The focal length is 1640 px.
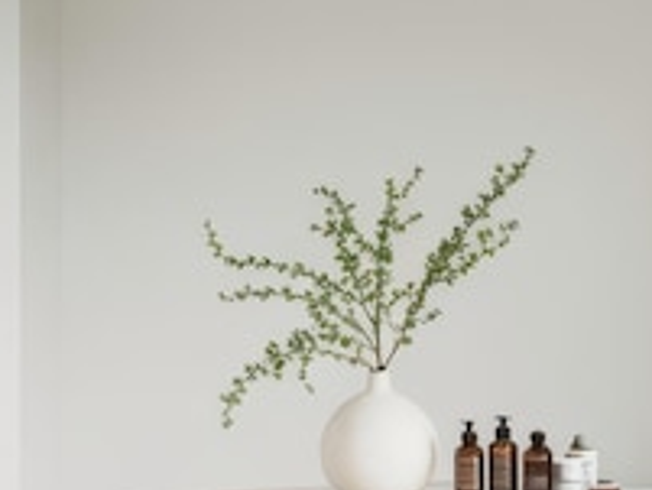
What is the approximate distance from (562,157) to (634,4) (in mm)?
460

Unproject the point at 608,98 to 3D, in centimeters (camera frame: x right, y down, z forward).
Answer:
(77, -40, 449)

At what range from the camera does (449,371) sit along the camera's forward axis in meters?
4.47

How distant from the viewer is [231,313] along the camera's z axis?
454 centimetres

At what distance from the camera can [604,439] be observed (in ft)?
14.6

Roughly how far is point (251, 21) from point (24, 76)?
0.72m

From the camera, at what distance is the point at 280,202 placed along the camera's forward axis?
4.54 meters

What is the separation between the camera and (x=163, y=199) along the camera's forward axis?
4.56 meters

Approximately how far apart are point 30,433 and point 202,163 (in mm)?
871

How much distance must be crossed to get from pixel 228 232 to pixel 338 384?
0.51 m

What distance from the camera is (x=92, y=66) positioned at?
15.1ft

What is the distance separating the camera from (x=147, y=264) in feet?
14.9

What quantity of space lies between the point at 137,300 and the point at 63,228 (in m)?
0.28

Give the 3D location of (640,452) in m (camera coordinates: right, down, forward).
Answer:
(0.86, 0.57, 4.44)

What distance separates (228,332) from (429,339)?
55cm

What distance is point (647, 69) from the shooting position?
177 inches

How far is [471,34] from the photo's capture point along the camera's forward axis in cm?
453

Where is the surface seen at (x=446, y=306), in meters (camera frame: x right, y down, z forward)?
(0.33, 0.17, 4.48)
